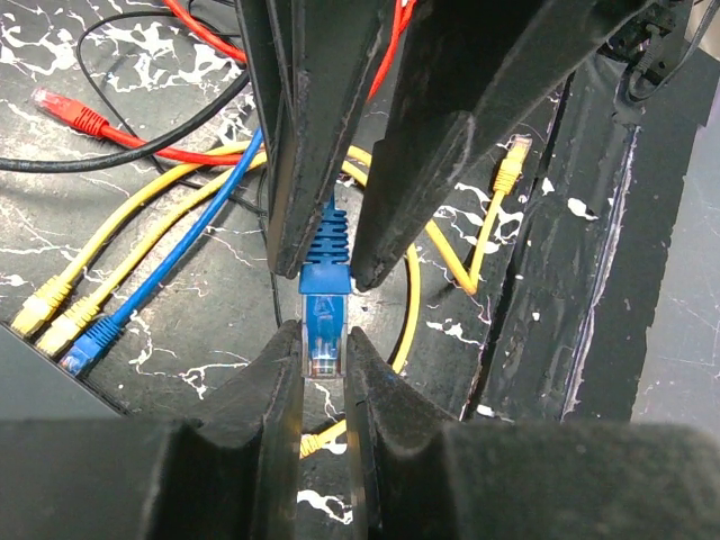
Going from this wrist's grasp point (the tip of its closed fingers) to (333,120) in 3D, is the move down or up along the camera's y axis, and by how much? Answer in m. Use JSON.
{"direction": "up", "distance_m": 0.047}

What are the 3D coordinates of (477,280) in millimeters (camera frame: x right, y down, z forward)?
(80, 7, 339)

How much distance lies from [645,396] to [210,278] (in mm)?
324

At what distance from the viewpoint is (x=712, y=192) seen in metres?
0.413

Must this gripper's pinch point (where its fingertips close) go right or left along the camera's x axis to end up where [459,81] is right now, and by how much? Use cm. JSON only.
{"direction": "right", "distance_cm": 3.1}

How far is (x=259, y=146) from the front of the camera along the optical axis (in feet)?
0.923

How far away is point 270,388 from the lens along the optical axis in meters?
0.092

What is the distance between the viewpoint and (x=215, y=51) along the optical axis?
304 millimetres

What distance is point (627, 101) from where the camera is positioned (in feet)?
1.305

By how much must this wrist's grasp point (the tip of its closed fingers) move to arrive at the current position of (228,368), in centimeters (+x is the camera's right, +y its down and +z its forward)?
(-6.7, 3.9, 13.6)

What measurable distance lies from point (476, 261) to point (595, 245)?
0.108 meters

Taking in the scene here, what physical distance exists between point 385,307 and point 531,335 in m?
0.111

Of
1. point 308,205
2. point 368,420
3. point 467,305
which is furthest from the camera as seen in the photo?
point 467,305

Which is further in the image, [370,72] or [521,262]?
[521,262]

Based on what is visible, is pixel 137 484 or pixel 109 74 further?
pixel 109 74

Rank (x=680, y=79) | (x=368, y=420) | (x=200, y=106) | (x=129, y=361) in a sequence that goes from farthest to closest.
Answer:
(x=680, y=79) → (x=200, y=106) → (x=129, y=361) → (x=368, y=420)

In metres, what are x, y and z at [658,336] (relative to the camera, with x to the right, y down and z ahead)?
(0.226, 0.051, 0.380)

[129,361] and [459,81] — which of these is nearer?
[459,81]

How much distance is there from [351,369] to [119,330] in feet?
0.690

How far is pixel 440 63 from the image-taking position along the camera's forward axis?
0.345 feet

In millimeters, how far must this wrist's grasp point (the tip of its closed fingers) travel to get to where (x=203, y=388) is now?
162

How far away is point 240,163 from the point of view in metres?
0.275

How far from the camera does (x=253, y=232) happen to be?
0.299m

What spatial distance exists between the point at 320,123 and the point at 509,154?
288 millimetres

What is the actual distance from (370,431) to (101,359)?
0.243 meters

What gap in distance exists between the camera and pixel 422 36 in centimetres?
11.4

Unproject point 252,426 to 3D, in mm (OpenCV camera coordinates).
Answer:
(-16, 24, 73)
